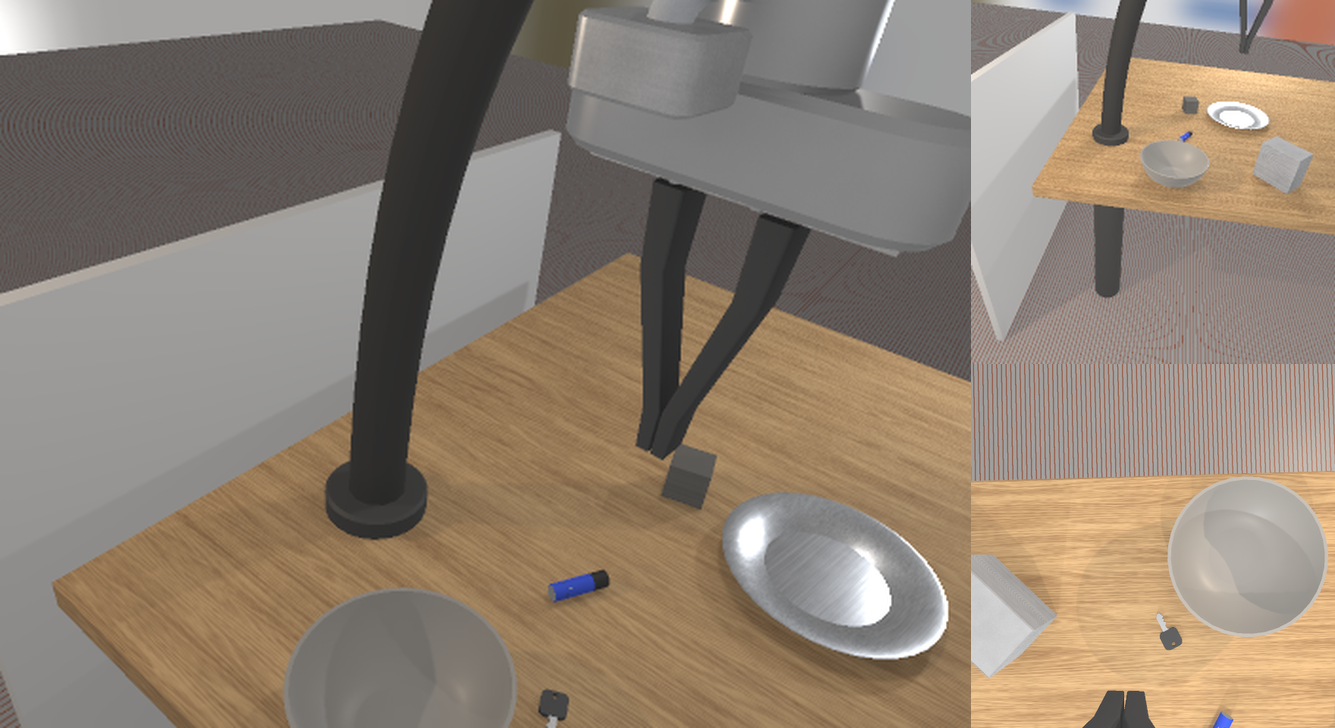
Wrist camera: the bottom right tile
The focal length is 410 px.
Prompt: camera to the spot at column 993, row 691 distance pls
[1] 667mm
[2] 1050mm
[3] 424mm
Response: [3]

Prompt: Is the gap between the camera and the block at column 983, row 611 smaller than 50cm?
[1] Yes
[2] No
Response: [1]

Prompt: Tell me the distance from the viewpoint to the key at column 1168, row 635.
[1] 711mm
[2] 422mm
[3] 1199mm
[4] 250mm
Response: [2]

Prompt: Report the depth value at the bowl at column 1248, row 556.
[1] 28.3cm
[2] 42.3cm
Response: [2]

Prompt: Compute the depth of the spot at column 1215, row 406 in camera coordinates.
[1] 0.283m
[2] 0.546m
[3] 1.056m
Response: [3]

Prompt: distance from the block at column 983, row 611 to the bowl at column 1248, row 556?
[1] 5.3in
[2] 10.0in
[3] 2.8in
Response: [2]

